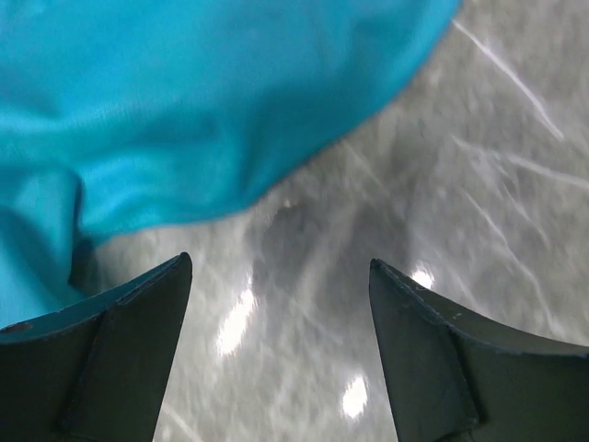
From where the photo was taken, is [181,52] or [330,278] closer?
[181,52]

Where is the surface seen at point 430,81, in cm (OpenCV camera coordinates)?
(6.7, -6.9, 17.5)

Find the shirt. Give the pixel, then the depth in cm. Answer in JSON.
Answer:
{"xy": [185, 102], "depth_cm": 13.3}

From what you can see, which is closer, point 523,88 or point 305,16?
point 305,16

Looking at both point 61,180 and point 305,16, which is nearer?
point 305,16

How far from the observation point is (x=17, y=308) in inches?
6.24

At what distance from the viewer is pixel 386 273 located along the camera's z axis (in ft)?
0.407

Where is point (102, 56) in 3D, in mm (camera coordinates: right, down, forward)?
(-75, -66, 141)

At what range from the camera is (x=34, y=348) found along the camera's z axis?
61 millimetres

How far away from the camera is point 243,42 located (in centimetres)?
13.6

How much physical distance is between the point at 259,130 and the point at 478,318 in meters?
0.105

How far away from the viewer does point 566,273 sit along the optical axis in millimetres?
172

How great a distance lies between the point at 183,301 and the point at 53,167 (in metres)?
0.090

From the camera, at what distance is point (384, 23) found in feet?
0.487

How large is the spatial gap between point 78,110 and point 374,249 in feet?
0.470

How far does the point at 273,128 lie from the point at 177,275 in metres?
0.071

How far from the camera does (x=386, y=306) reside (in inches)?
4.83

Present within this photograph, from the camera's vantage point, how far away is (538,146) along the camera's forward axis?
0.170m
